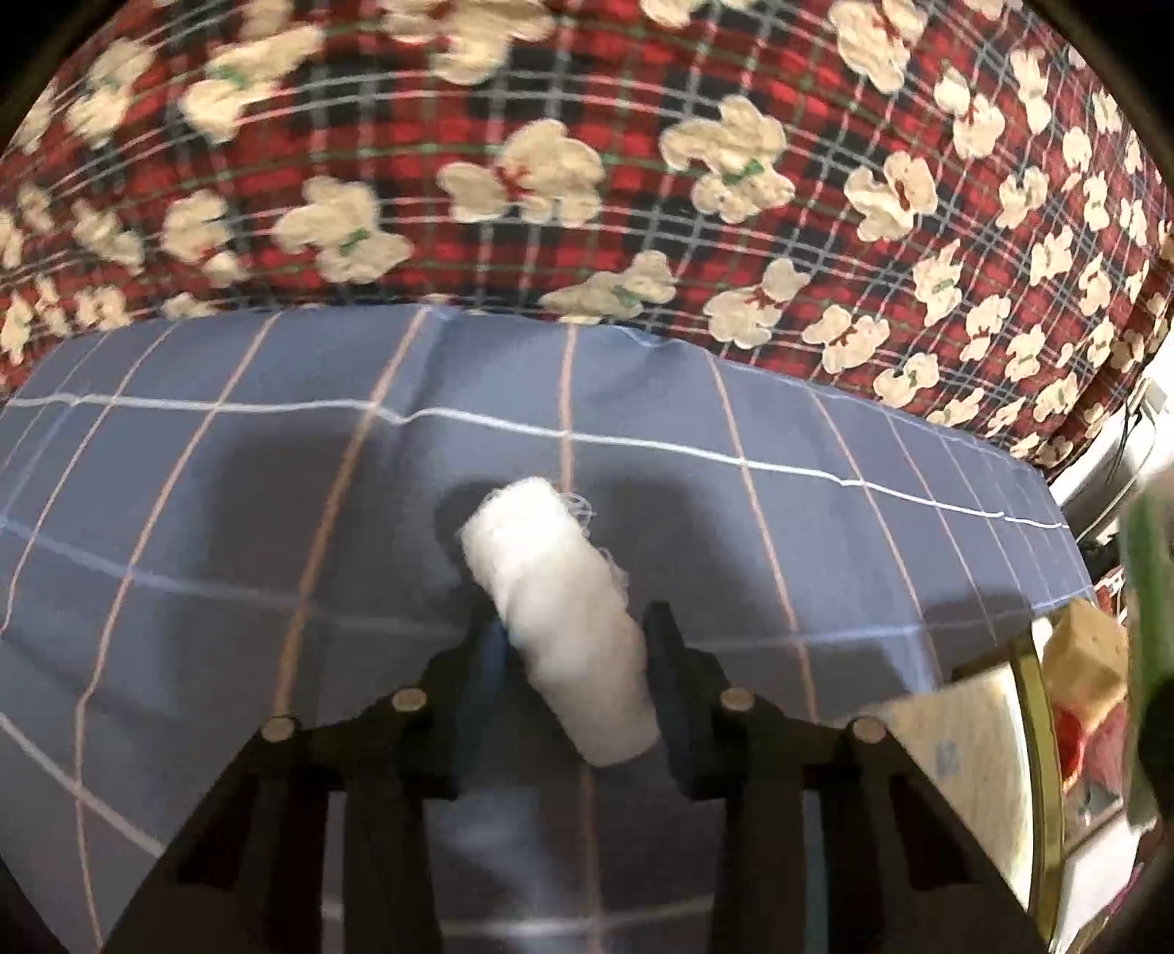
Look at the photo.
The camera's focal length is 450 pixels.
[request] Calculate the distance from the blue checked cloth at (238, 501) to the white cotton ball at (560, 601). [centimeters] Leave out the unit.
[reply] 13.1
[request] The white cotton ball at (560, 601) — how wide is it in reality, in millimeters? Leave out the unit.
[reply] 31
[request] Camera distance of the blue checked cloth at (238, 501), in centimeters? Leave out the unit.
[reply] 13.7
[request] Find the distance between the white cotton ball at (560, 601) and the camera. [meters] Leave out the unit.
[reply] 0.109
